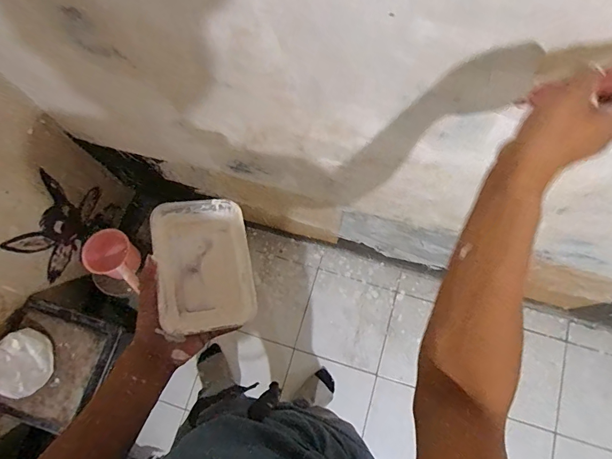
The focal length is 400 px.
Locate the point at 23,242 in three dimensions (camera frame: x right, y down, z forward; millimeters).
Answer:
(-722, 32, 1019)

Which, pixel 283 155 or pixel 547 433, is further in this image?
pixel 547 433

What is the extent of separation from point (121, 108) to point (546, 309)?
139.7 cm

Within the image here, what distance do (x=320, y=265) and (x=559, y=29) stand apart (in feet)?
3.618

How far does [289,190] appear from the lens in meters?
1.016

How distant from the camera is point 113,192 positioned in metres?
1.280

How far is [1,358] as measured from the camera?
0.893 metres

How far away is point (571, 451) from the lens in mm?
1226

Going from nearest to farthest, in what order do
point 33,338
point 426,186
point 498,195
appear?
point 498,195, point 426,186, point 33,338

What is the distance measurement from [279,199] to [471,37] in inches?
28.83

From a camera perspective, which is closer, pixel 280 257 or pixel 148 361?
pixel 148 361

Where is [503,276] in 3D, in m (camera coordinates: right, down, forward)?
(0.177, 0.042, 0.358)

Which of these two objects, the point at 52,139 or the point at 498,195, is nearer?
the point at 498,195

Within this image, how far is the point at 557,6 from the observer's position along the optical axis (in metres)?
0.381

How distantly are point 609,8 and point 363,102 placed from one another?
0.298 meters

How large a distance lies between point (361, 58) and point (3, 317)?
3.357 ft

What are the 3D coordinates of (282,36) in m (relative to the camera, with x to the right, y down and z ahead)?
(-0.030, -0.246, 0.508)

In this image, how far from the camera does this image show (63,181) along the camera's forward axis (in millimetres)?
1076

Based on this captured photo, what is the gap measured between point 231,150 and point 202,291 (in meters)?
0.441

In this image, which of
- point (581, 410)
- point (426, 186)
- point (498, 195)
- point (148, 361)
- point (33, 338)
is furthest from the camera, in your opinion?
point (581, 410)

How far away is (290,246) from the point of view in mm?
1455

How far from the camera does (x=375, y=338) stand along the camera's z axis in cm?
137.2

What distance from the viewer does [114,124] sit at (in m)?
1.029
